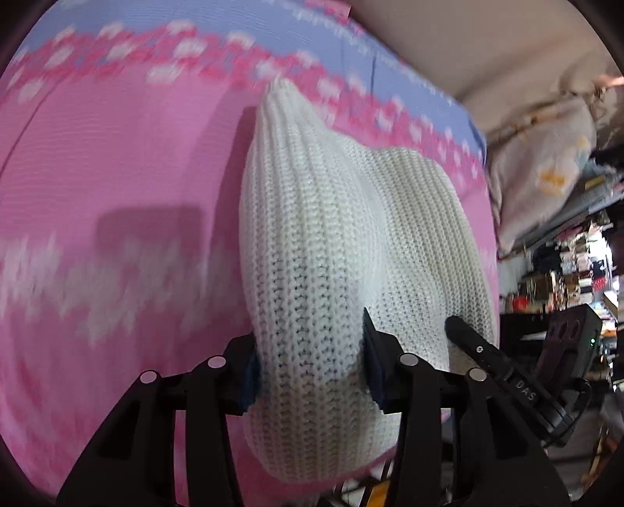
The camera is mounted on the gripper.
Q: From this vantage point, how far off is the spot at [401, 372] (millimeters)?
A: 72
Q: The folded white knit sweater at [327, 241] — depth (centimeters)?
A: 10.9
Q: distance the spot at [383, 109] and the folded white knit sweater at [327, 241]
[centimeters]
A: 35.2
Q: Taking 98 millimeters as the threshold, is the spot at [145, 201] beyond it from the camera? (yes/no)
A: Yes.
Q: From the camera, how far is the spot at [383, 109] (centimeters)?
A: 34.0
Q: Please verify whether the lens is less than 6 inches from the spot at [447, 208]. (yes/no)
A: No.
